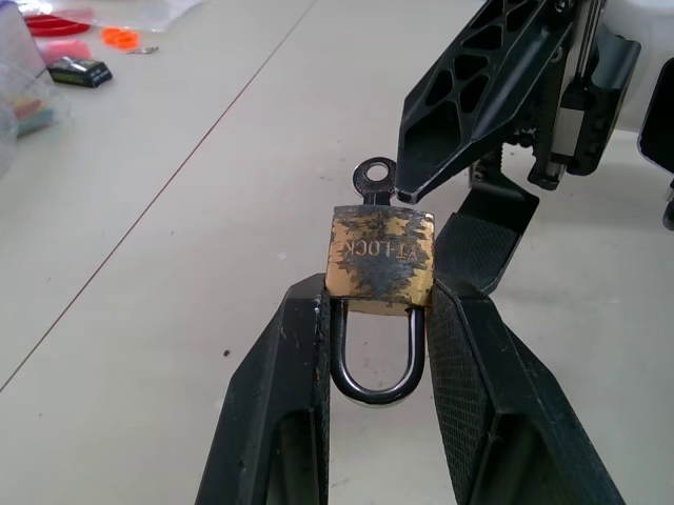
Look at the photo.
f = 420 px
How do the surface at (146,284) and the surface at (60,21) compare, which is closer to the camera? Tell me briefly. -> Should be the surface at (146,284).
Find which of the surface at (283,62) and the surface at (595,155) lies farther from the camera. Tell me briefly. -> Farther: the surface at (283,62)
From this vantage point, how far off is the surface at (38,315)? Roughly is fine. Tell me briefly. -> Depth: 21 centimeters.
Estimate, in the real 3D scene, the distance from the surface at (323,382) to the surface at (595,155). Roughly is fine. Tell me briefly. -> Close to 12 centimeters.
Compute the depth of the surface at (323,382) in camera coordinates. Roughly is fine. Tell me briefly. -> 7 centimeters or so.
